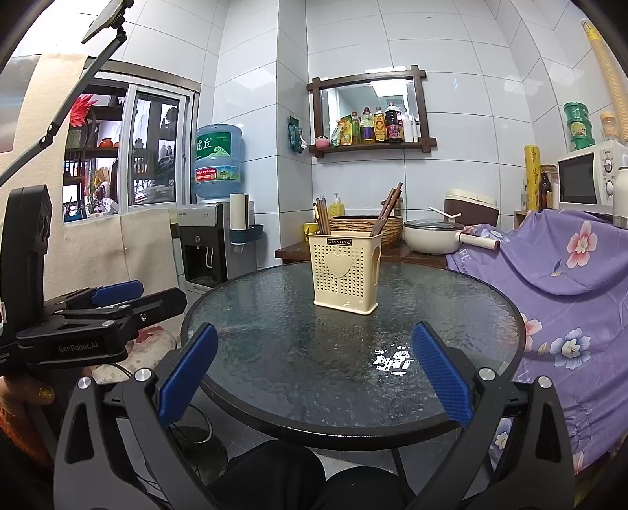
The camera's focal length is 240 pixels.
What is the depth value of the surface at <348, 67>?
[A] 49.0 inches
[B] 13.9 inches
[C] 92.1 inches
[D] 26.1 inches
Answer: [A]
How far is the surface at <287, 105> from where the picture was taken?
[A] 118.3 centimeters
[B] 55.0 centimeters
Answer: [A]
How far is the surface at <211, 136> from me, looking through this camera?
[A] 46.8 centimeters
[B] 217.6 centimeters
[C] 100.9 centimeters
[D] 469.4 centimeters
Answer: [C]
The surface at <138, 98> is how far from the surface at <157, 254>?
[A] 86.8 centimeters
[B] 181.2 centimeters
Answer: [A]
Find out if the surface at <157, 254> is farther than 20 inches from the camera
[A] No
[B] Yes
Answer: [B]
